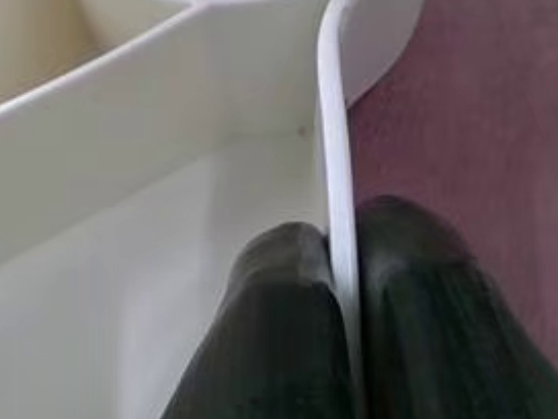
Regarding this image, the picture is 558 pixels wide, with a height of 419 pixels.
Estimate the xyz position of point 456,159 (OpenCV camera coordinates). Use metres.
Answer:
(0.031, -0.009, 0.145)

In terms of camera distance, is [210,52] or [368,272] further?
[210,52]

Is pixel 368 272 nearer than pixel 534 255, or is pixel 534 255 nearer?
pixel 368 272

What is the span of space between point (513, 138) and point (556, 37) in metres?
0.023

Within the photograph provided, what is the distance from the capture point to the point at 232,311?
7.5cm

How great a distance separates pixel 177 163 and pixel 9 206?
0.032 meters

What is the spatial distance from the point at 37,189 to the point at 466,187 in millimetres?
74

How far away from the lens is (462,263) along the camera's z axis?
0.077 meters

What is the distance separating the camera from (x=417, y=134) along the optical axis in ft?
0.477

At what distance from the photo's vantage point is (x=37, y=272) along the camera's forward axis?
15.9 centimetres

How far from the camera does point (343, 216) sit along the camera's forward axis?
88 millimetres

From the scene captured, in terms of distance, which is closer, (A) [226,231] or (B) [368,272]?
(B) [368,272]

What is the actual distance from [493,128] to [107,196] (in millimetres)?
72

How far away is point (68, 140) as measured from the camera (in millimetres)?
139

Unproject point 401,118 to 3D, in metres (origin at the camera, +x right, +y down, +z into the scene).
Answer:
(0.021, -0.016, 0.146)

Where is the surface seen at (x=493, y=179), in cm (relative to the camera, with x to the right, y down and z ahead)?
(3.7, -0.5, 14.5)

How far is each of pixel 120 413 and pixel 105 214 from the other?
0.123ft

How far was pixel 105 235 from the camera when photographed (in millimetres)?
160

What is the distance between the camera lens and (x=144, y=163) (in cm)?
15.4

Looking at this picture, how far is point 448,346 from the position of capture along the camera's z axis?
0.067m
